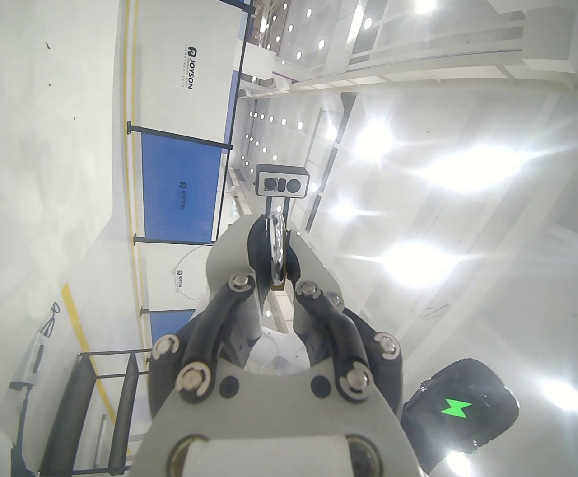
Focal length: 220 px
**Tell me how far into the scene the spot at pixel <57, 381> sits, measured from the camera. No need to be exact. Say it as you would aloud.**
one hundred twenty-three centimetres

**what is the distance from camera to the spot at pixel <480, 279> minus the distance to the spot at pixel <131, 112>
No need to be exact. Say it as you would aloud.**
eighty-one centimetres

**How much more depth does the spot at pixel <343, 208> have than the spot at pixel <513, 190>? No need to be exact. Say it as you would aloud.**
two hundred thirty-four centimetres

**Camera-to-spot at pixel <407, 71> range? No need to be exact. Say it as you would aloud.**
three hundred forty centimetres

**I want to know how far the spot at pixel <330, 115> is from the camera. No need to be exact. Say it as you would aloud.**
five hundred twenty-four centimetres

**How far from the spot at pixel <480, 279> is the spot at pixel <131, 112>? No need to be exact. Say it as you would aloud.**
five hundred six centimetres

